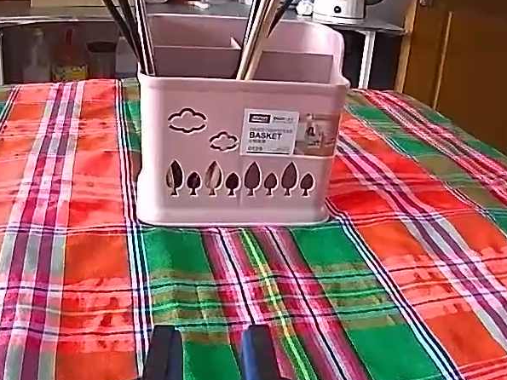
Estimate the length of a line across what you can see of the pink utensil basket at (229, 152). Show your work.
True span ≈ 14.0 cm
Edges: (141, 119), (339, 124)
Span in pixels = √((339 - 141)² + (124 - 119)²) = 198 px
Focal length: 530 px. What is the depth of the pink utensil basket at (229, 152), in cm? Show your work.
Distance from the camera = focal length × true span / span in pixels = 530 × 14.0 / 198 = 37.5 cm
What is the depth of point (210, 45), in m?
0.419
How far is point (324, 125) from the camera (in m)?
0.366
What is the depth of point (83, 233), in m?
0.360
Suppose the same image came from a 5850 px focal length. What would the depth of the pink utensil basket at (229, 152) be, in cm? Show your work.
Distance from the camera = focal length × true span / span in pixels = 5850 × 14.0 / 198 = 413.6 cm
